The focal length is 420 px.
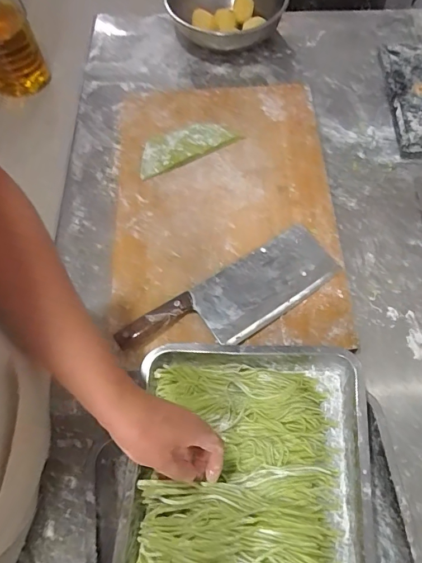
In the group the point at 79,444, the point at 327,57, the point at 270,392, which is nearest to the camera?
the point at 270,392

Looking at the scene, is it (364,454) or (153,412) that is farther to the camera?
(364,454)

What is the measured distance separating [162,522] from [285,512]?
142 millimetres

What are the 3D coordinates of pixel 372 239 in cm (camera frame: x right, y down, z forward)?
(28.9, -7.3, 70.7)

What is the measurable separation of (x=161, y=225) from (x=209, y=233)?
0.085m

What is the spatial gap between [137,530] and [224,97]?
78.7 centimetres

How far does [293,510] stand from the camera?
47.1 centimetres

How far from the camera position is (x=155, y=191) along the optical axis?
2.548 ft

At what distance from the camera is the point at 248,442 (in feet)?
1.676

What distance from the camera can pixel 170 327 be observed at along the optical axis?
2.109ft

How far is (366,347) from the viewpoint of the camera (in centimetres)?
62.3

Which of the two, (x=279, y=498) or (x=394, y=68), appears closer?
(x=279, y=498)

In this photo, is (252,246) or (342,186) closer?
(252,246)

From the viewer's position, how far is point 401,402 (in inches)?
22.51

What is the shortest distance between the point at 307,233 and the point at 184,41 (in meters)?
0.636

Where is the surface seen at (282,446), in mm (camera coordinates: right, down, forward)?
(92, 208, 503)

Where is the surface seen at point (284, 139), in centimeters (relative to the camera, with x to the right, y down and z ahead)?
(14.8, -27.2, 81.1)

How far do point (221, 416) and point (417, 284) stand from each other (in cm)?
39.2

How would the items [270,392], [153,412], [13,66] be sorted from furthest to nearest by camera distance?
[13,66] > [270,392] > [153,412]

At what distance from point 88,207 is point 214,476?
0.540m

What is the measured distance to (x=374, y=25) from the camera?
3.377ft

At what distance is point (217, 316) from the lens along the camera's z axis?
2.082ft

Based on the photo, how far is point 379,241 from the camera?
706 mm
